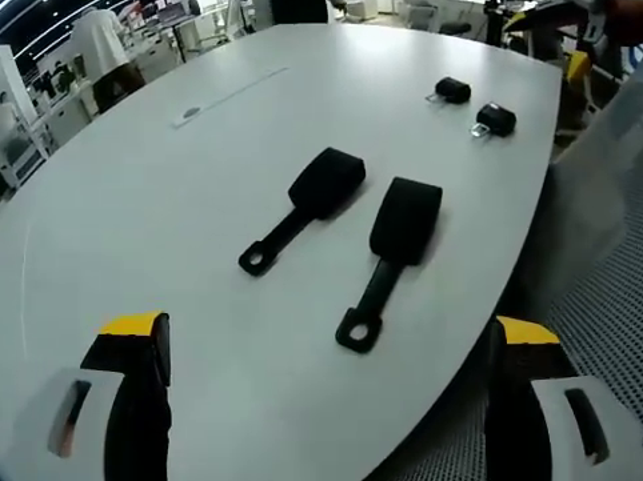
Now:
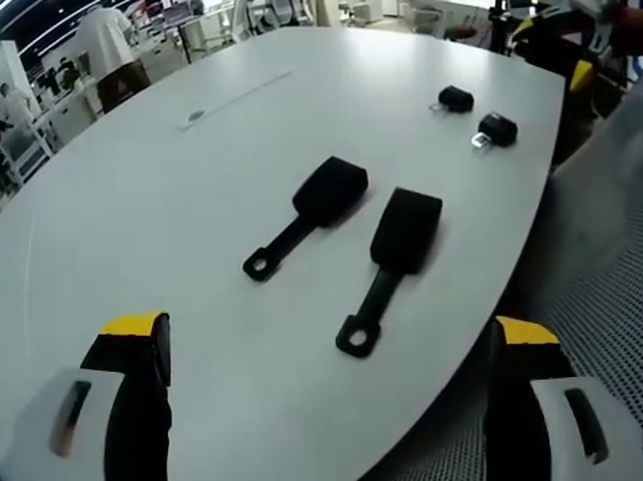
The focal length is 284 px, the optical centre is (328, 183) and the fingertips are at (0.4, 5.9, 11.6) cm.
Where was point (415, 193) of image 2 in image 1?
[414, 183]
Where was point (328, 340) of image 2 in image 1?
[328, 334]
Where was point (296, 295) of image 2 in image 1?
[294, 289]
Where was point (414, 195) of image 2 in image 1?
[413, 184]
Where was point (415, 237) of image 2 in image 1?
[415, 227]
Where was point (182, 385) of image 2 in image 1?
[181, 384]
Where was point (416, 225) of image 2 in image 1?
[416, 215]
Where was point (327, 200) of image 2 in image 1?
[324, 192]
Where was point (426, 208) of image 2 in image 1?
[426, 197]
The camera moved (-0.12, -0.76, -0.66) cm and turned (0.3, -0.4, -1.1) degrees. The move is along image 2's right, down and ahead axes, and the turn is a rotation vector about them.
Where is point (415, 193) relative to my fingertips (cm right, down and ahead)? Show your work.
In image 1: (414, 183)
Lens distortion: small
Without the rotation = (414, 183) rotated by (-0.3, 0.4, 1.1) degrees = (416, 186)
Disparity in y = 186 − 193 = -7 px, too small to triangulate
Estimated depth ≈ 26.3 cm
Right of the camera ≈ 8.3 cm
Down from the camera ≈ 0.9 cm
Offset = (right, down, depth) − fingertips = (8.3, 0.9, 26.3) − (0.4, 5.9, 11.6) = (7.9, -5.0, 14.7) cm
Would closing now pinch that exact spot? no
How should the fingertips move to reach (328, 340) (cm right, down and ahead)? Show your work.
In image 1: (328, 334)
Lens distortion: too large to triangulate
Estimated depth ≈ 20.2 cm
Right of the camera ≈ 0.0 cm
Down from the camera ≈ 12.5 cm
Offset = (right, down, depth) − fingertips = (0.0, 12.5, 20.2) − (0.4, 5.9, 11.6) = (-0.4, 6.6, 8.6) cm
Would closing now pinch that exact spot? no
